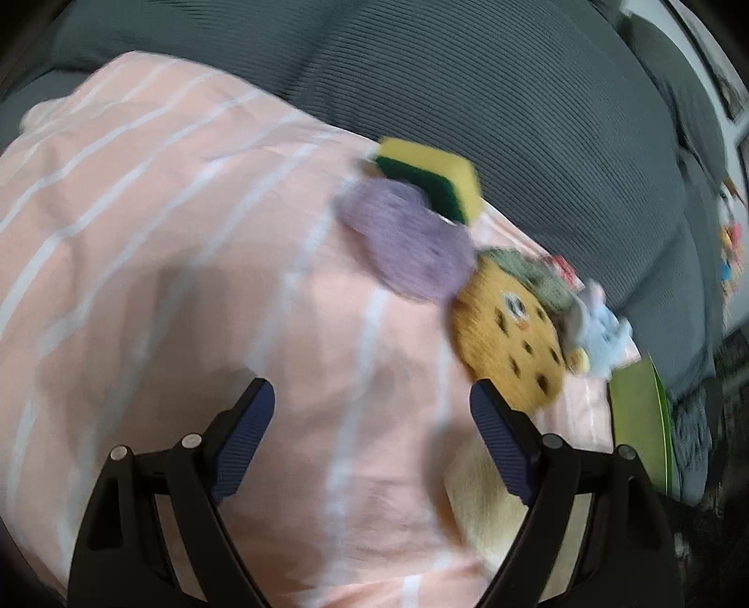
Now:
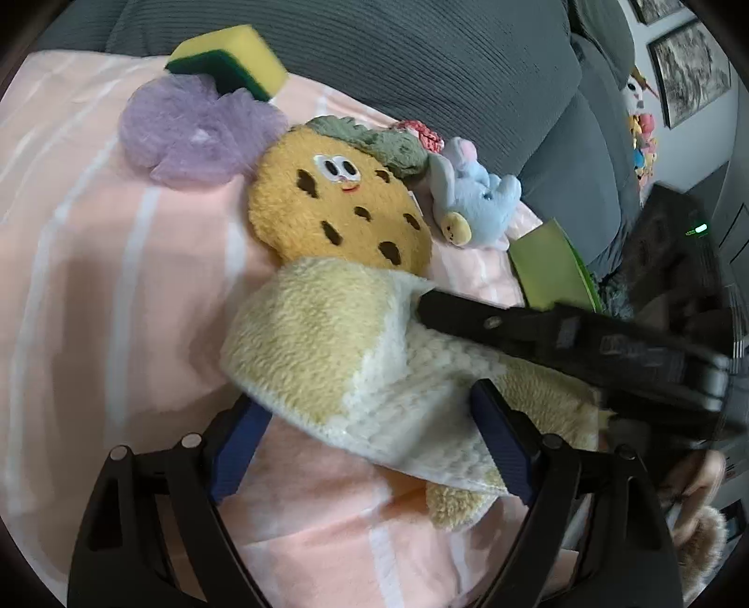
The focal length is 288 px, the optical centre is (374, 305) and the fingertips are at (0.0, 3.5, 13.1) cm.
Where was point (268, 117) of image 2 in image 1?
[469, 246]
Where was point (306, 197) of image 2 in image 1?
[501, 333]
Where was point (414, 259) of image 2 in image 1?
[553, 389]
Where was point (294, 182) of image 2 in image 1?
[494, 319]
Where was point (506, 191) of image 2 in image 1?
[621, 334]
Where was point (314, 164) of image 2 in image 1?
[503, 302]
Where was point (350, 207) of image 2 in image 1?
[523, 344]
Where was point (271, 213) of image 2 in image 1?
[480, 344]
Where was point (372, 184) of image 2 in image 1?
[535, 323]
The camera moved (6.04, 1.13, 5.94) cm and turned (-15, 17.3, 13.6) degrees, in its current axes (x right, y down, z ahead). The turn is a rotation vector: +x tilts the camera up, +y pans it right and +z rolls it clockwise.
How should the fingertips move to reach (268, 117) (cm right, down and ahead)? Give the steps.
Match in image 1: (469, 246)
Lens distortion: too large to triangulate
Estimated depth ≈ 14.7 cm
Right of the camera ≈ -6.8 cm
Down from the camera ≈ -12.2 cm
From the fingertips = (right, down, depth) − fingertips = (-6.8, -12.2, 14.7) − (0.0, 3.5, 13.1) = (-6.8, -15.7, 1.6) cm
Would the fingertips close on that exact spot? no
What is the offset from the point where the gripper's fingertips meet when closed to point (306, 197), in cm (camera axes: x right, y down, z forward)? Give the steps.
Match in image 1: (501, 333)
Lens distortion: too large to triangulate
Estimated depth ≈ 13.4 cm
Right of the camera ≈ -3.4 cm
Down from the camera ≈ -5.4 cm
From the fingertips = (right, down, depth) − fingertips = (-3.4, -5.4, 13.4) − (0.0, 3.5, 13.1) = (-3.4, -8.9, 0.3) cm
Would the fingertips close on that exact spot? no
